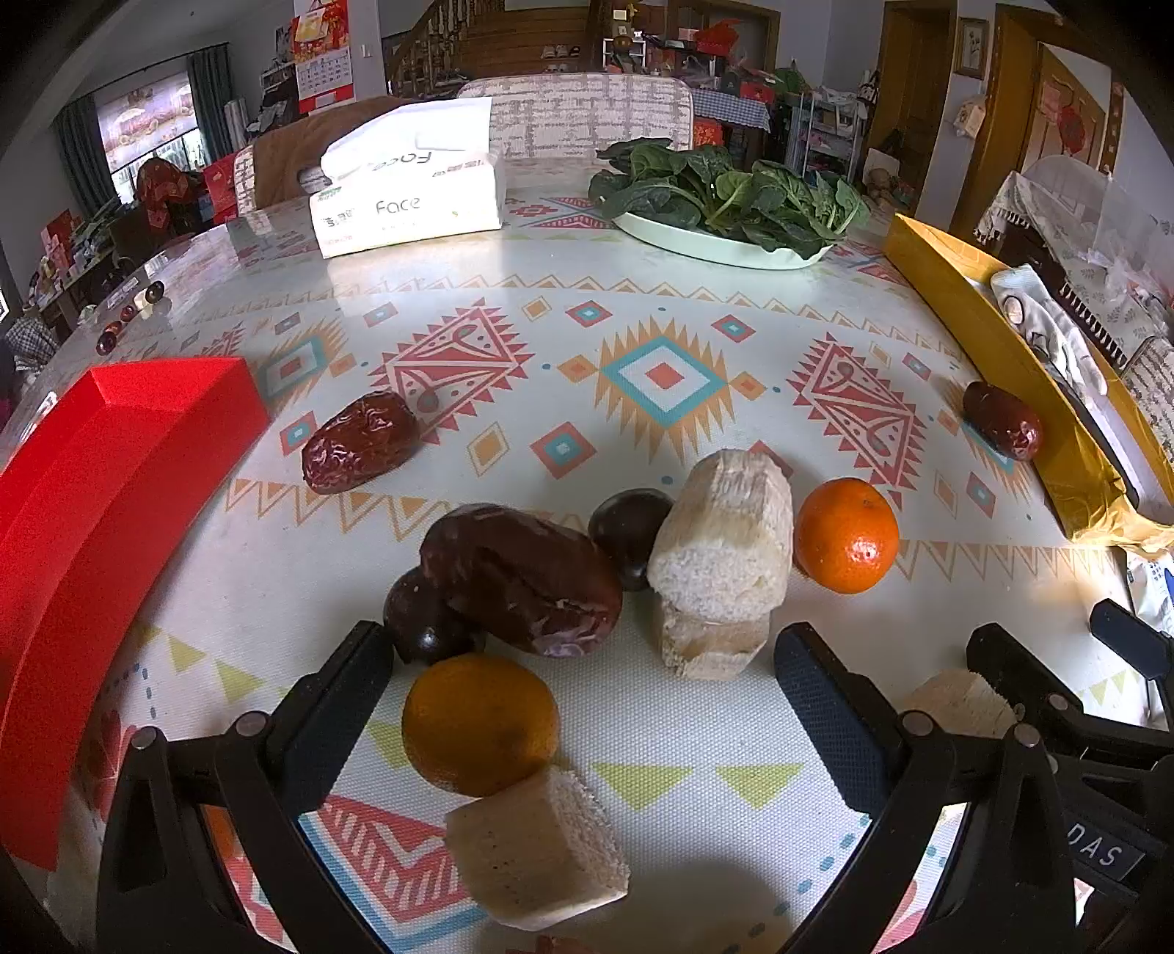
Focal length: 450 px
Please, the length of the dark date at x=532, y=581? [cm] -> 4 cm.
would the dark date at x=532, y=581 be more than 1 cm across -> Yes.
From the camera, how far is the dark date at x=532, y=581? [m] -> 0.09 m.
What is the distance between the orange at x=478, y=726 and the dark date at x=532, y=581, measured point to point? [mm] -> 30 mm.
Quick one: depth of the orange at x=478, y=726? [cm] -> 7 cm.
